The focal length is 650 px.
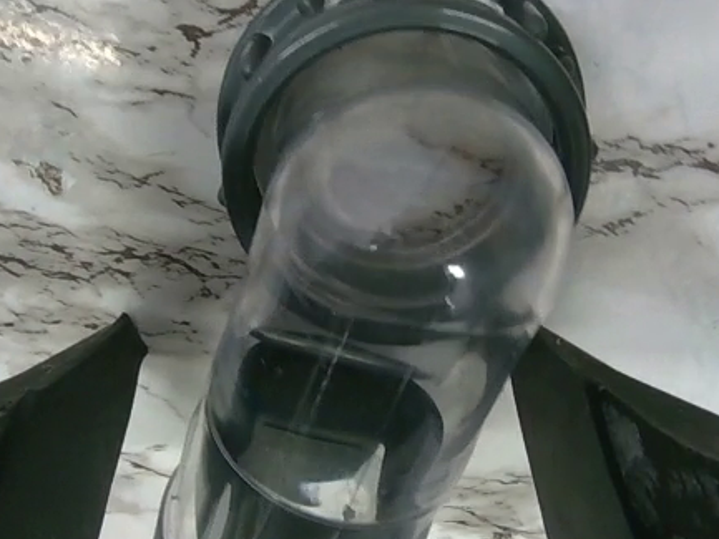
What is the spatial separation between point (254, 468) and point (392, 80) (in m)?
0.067

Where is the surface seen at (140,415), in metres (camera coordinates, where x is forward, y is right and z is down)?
(0.167, -0.056, 0.038)

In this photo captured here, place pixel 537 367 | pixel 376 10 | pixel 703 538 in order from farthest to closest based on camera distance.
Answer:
pixel 537 367 > pixel 376 10 > pixel 703 538

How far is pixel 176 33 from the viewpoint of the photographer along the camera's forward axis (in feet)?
0.369

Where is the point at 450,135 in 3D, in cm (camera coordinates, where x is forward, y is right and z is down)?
(10.3, 1.4, -2.1)

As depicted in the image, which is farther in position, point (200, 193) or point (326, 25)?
point (200, 193)

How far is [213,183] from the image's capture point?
13.0 centimetres

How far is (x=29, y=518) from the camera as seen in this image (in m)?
0.096

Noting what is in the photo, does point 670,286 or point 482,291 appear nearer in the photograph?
point 482,291

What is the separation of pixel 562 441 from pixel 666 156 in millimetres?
59

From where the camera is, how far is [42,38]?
0.370 ft

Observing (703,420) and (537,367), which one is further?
(537,367)

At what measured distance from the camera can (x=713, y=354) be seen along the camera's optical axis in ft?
0.513

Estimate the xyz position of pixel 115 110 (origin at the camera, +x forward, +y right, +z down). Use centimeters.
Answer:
(12.1, -4.6, -3.0)

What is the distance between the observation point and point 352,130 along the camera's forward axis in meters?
0.101

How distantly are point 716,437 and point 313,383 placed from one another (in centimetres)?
5.6

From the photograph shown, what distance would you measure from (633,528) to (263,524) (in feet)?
0.193

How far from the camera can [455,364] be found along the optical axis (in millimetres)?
106

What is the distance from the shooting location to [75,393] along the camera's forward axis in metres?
0.112

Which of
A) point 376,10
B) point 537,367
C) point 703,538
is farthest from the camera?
point 537,367

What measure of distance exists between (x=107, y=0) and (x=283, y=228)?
0.167 feet

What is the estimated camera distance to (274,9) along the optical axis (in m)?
0.107

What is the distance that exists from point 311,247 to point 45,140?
0.203ft
